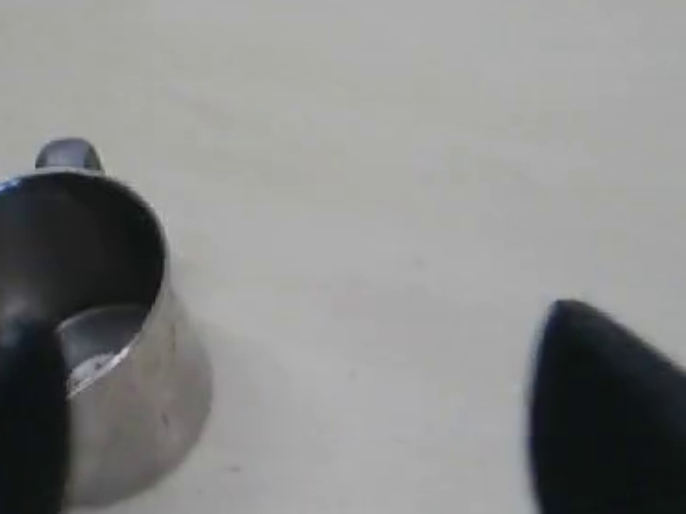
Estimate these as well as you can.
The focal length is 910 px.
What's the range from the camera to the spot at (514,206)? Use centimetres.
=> 37.4 cm
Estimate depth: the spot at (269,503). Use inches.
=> 12.1 in
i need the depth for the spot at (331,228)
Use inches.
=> 14.7 in
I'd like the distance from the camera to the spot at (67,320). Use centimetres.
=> 33.8 cm
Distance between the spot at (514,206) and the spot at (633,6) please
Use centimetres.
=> 13.8 cm
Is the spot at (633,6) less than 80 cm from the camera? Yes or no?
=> yes
